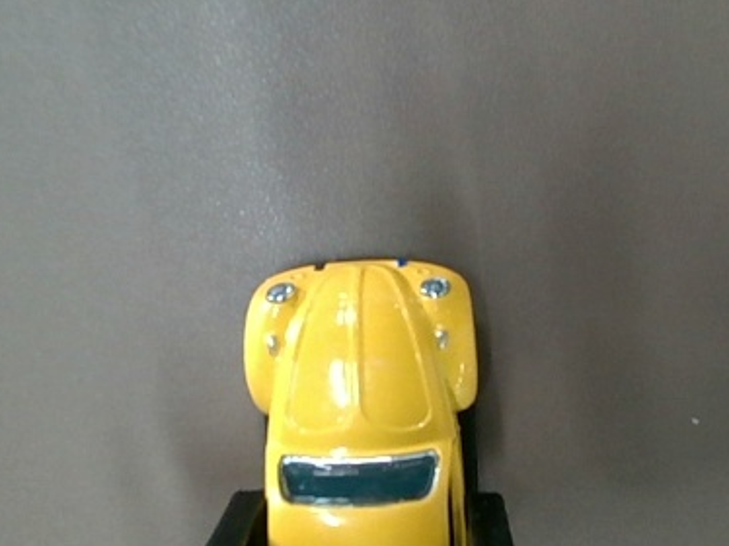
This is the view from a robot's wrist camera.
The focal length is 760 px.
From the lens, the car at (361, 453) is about 0.136 m away.
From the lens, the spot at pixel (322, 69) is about 0.163 m away.
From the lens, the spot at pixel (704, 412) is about 0.164 m away.
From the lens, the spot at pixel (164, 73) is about 0.166 m away.
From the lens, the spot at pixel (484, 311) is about 0.166 m away.
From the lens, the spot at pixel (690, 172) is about 0.158 m away.
